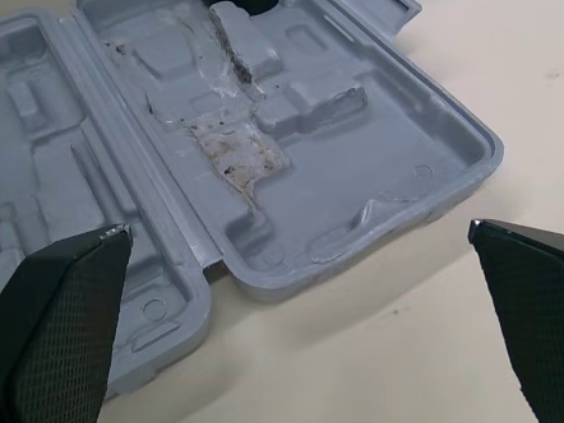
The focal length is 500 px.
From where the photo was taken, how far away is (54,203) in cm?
18.4

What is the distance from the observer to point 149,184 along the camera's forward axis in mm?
186

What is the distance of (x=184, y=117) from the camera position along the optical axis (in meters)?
0.22

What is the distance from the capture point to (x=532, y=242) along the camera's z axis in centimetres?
8.3

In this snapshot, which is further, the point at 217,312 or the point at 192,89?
the point at 192,89

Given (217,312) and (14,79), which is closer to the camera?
(217,312)

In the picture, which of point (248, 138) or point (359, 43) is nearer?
point (248, 138)

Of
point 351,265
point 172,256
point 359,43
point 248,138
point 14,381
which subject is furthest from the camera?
point 359,43

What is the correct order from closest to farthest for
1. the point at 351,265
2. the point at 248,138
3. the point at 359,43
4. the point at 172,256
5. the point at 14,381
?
the point at 14,381 < the point at 172,256 < the point at 351,265 < the point at 248,138 < the point at 359,43

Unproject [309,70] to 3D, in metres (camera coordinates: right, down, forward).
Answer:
(0.013, -0.067, 0.236)

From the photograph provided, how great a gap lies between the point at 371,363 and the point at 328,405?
0.065ft

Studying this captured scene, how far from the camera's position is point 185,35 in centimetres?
25.7

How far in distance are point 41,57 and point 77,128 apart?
0.06 meters

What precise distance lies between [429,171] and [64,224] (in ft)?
0.47

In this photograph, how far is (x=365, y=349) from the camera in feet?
0.56

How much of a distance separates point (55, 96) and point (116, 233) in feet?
0.52

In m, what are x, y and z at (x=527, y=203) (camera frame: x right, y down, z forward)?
(0.099, -0.004, 0.208)

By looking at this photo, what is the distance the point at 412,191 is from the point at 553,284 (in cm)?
12.6

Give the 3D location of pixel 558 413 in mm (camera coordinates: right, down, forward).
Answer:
(41, 30, 78)

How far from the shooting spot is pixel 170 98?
0.757 ft

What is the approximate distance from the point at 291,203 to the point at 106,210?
0.230ft

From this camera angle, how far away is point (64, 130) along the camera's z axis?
212 mm

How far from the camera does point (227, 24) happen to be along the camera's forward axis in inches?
9.68
